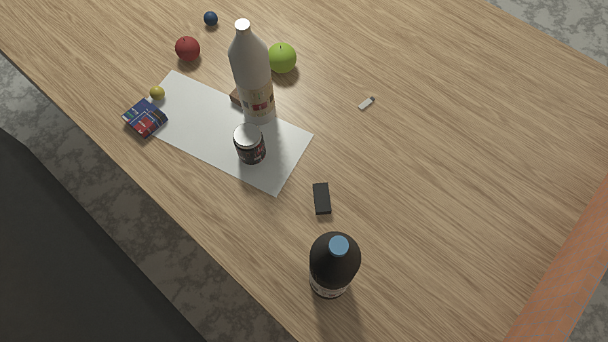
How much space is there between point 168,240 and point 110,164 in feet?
1.525

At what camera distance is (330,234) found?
0.652m

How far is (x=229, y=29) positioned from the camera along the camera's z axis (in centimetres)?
118.1

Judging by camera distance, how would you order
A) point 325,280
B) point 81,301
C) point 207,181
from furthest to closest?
point 207,181, point 81,301, point 325,280

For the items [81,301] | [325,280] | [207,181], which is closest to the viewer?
[325,280]

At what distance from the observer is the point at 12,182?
1.052 meters

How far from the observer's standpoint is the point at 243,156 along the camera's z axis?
94.1 centimetres

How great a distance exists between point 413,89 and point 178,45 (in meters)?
0.669

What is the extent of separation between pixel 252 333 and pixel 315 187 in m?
0.781

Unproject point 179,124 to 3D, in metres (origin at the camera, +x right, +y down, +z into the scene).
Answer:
(-0.334, -0.125, 1.037)

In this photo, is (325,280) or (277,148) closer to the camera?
(325,280)

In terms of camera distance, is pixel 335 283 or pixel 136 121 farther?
pixel 136 121

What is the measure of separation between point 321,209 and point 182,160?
0.381m

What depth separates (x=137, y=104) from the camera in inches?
40.58

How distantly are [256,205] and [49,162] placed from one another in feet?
4.278

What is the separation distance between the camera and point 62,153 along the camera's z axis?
1.754 m

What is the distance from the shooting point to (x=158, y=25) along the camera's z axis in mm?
1190

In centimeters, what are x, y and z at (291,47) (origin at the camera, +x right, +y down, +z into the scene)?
(-3.4, -33.8, 106.2)

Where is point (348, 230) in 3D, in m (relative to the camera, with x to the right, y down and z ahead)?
(0.105, 0.140, 0.913)

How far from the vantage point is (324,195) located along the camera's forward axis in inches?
36.47

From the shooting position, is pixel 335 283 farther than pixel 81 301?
No

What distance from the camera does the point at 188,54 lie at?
108.5 centimetres

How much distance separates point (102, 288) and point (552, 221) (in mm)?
1077
